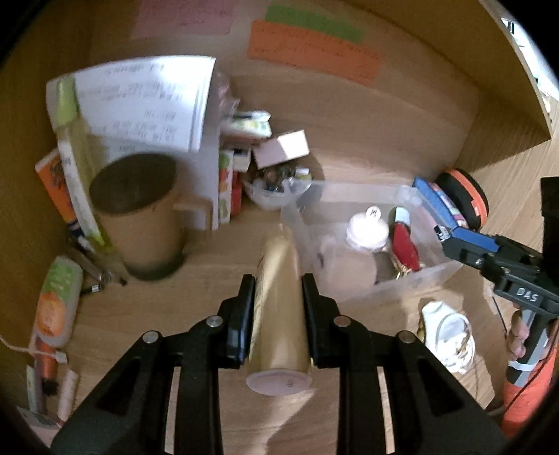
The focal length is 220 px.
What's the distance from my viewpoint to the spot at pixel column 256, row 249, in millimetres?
278 mm
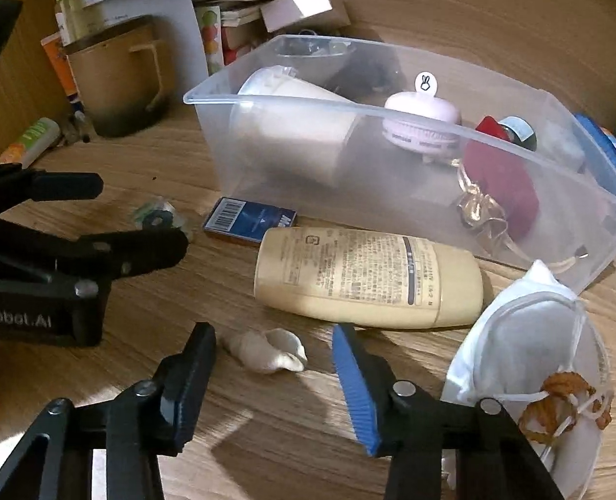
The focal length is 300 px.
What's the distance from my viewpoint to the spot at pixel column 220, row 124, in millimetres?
135 mm
